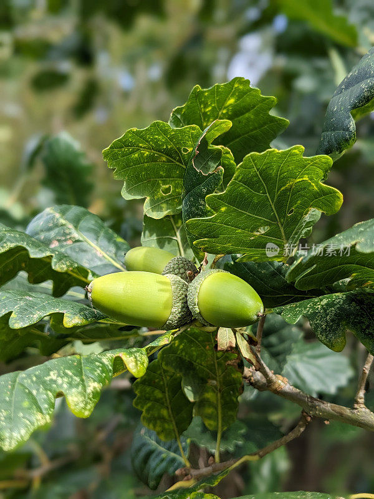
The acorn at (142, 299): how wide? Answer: About 0.6 inches
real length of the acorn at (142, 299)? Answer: About 1.2 inches
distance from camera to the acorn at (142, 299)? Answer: About 8.5 inches
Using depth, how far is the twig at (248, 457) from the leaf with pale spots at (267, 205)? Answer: About 3.4 inches
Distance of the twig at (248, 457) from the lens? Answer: About 9.4 inches
